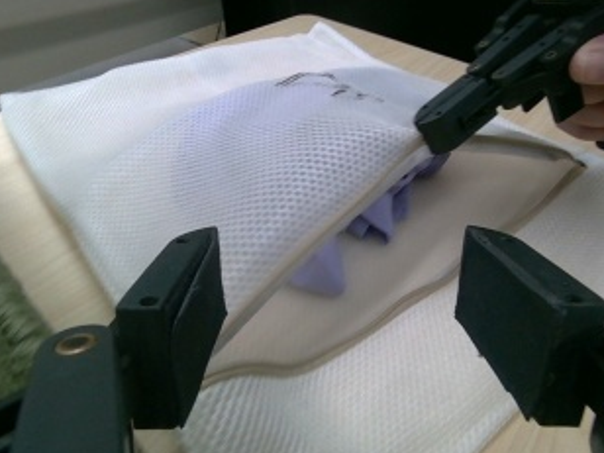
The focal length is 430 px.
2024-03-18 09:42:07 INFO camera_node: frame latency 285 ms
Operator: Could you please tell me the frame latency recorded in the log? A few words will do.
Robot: 285 ms
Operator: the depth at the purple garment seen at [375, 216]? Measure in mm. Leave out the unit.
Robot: 271
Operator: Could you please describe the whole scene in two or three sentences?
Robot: A white mesh bag lies on a light wooden surface, with a purple cloth inside it. A black gripper at the upper right is holding up the edge of the bag's opening, and part of a hand is visible beside it. More black gripper parts are in the foreground at the lower left and right.
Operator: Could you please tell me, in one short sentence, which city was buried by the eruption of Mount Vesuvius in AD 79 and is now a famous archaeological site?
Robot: Pompeii was buried by that eruption.
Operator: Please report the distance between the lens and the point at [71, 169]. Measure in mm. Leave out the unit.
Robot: 321
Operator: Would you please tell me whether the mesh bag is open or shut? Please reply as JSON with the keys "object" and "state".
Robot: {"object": "mesh bag", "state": "open"}
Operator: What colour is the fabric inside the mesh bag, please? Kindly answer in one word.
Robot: Purple
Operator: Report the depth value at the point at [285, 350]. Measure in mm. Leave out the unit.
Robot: 212
